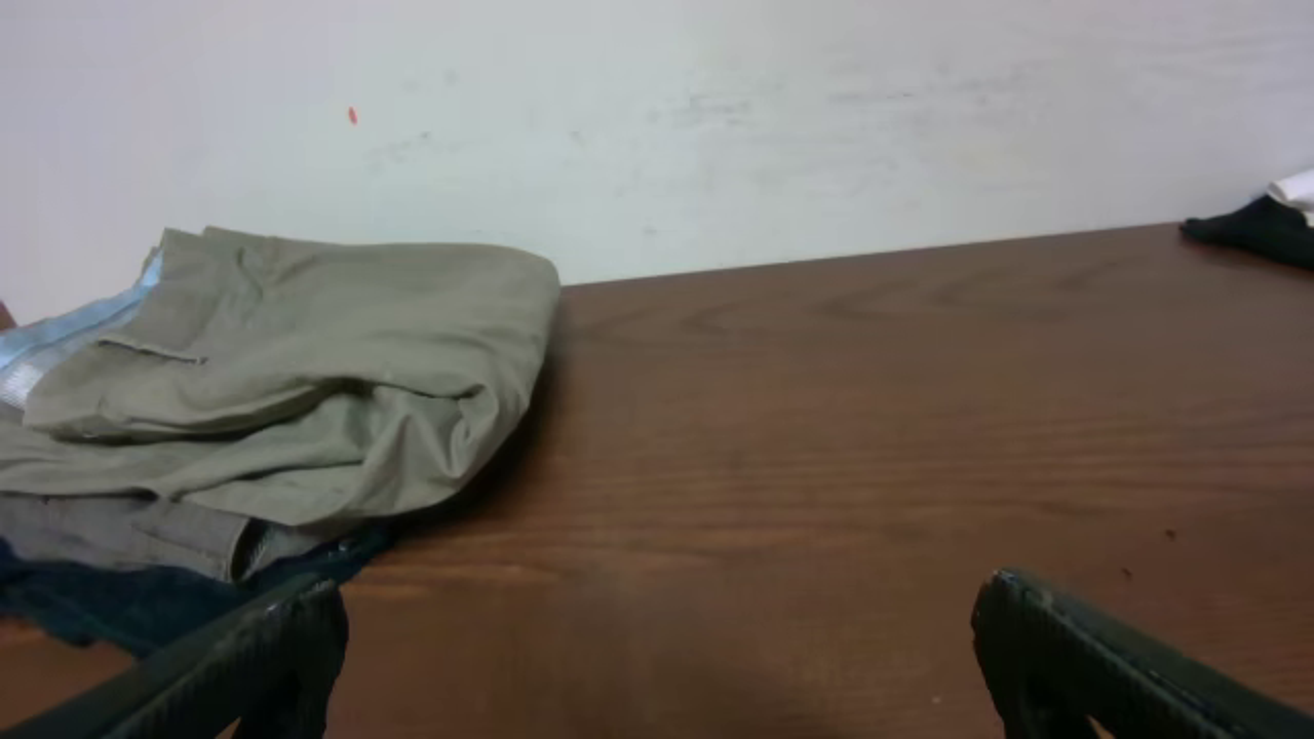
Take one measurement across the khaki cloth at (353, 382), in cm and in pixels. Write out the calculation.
True size ≈ 23.0 cm
Edge pixels: (60, 364), (527, 394)
Size in the image = √((527 - 60)² + (394 - 364)²) = 468 px
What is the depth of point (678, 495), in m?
0.362
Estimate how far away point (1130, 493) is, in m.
0.335
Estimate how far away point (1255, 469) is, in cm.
34.3
